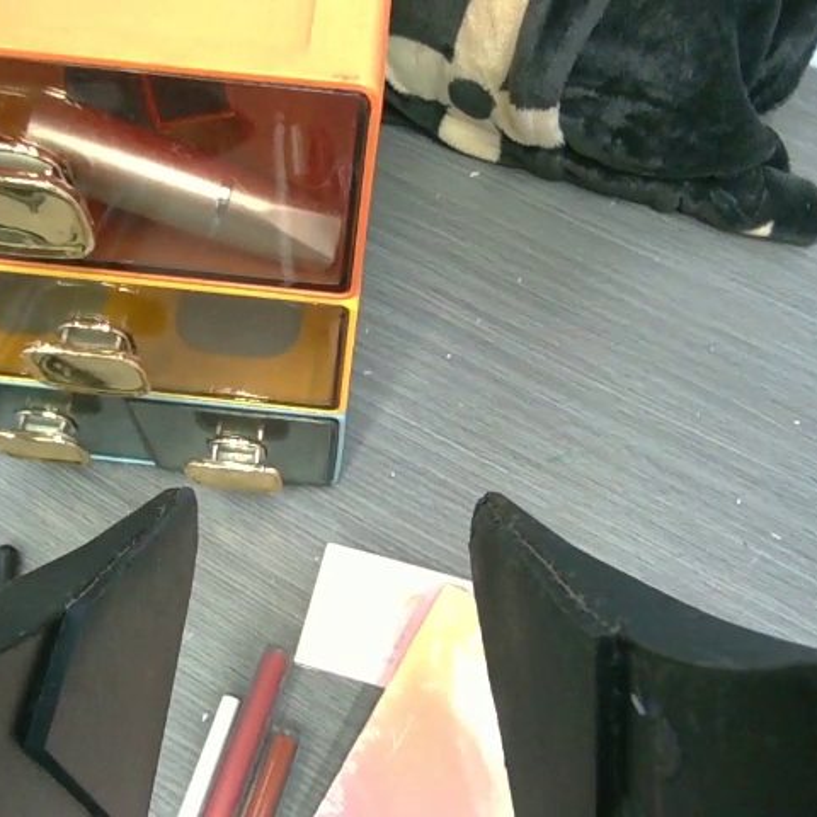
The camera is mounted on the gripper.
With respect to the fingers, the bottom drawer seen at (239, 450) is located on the left.
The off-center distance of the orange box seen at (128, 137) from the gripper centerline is 43 mm to the left.
